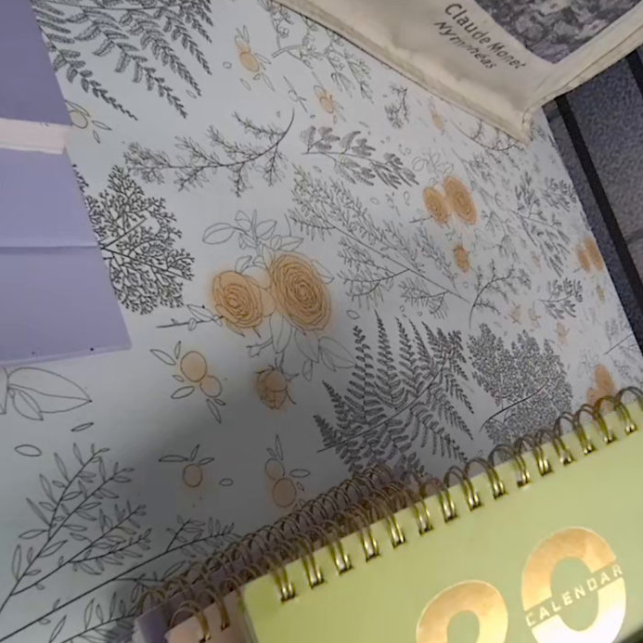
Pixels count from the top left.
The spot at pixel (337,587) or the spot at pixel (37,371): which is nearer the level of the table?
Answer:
The spot at pixel (37,371) is lower.
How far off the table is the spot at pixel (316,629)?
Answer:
It's 68mm up.
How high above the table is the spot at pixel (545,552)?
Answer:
Its height is 106mm.
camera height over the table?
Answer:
It's 203mm up.
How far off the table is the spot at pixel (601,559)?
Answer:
Its height is 115mm.
